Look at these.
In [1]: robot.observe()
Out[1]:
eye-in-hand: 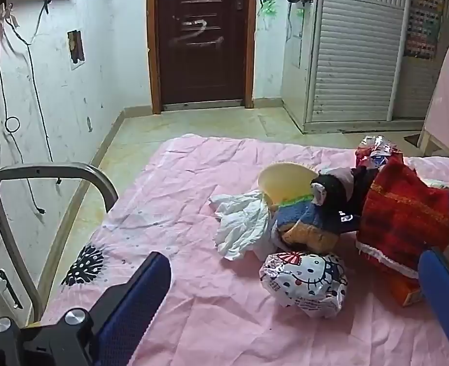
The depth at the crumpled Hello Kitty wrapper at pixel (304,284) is eighteen centimetres.
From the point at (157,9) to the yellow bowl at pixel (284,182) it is two hundred forty-two centimetres.
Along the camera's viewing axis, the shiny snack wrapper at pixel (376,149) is thirty-four centimetres out.
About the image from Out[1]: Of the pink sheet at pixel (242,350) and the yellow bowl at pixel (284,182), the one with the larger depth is the yellow bowl.
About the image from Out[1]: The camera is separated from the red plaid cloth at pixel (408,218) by seventeen centimetres.
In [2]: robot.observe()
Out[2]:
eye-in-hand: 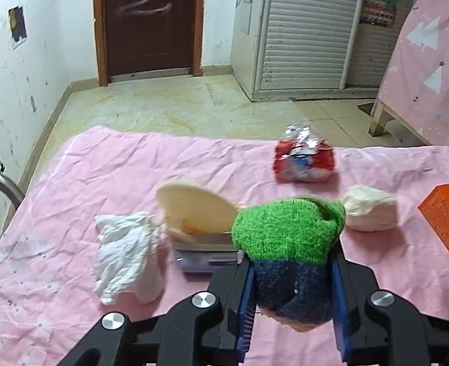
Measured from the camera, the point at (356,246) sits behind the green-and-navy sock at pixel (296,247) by thirteen centimetres.
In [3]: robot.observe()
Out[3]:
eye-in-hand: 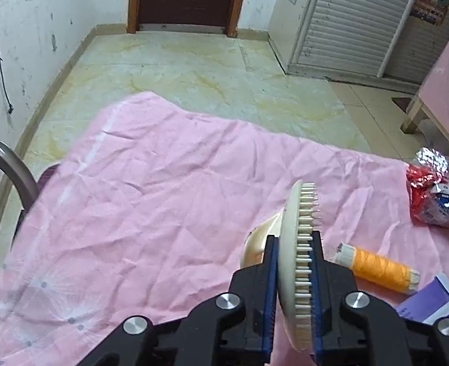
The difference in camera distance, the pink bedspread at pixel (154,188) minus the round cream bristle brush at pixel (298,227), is nine centimetres.
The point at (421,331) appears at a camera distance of six centimetres.
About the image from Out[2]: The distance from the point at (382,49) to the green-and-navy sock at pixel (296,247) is two hundred fifty-five centimetres.
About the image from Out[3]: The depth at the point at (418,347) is six centimetres.
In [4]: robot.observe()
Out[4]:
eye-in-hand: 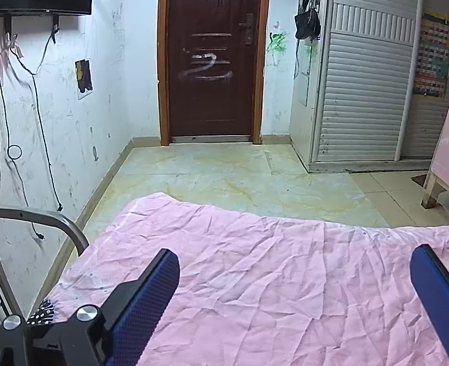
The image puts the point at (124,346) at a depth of seven centimetres.
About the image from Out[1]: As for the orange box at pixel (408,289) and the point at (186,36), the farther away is the point at (186,36).
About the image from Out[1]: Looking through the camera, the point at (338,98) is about two hundred one centimetres away.
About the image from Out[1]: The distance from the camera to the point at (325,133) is two hundred fourteen centimetres.
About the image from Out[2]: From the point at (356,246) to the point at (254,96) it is one hundred ninety-eight centimetres.
